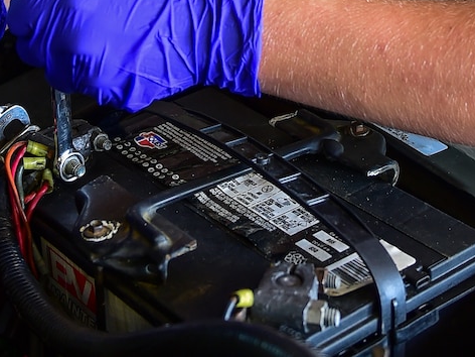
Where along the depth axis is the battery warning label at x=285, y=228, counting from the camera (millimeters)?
719 millimeters.

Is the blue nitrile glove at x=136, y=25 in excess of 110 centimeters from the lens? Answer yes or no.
No.

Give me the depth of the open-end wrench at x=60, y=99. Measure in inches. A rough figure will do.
30 inches.

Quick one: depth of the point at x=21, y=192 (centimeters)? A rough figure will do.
76 centimeters.

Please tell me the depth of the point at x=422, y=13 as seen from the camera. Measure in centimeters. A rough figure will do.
76 centimeters.

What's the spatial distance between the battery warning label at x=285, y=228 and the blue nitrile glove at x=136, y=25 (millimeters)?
152 millimeters.

